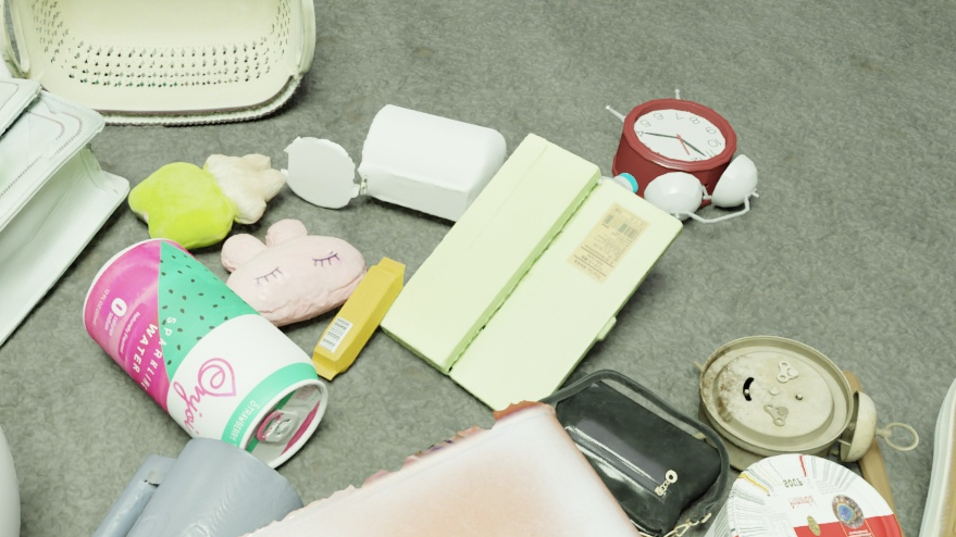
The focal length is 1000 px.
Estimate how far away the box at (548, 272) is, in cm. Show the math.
Edge pixels: (598, 166), (447, 375)
Real size ≈ 18.2 cm
Size in the image = sqrt((598 - 447)^2 + (375 - 166)^2) = 258 px
Depth = focal length * real size / size in the image = 1000 * 18.2 / 258 = 70.5 cm
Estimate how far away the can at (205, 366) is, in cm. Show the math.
Edge pixels: (102, 267), (307, 442)
Real size ≈ 17.8 cm
Size in the image = sqrt((307 - 102)^2 + (442 - 267)^2) = 270 px
Depth = focal length * real size / size in the image = 1000 * 17.8 / 270 = 65.9 cm
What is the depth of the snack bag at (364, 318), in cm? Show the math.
Edge pixels: (397, 261), (319, 375)
Real size ≈ 9.8 cm
Size in the image = sqrt((397 - 319)^2 + (375 - 261)^2) = 138 px
Depth = focal length * real size / size in the image = 1000 * 9.8 / 138 = 71.0 cm
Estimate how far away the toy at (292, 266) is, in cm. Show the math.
Edge pixels: (221, 263), (366, 264)
Real size ≈ 10.7 cm
Size in the image = sqrt((366 - 221)^2 + (264 - 263)^2) = 145 px
Depth = focal length * real size / size in the image = 1000 * 10.7 / 145 = 73.8 cm
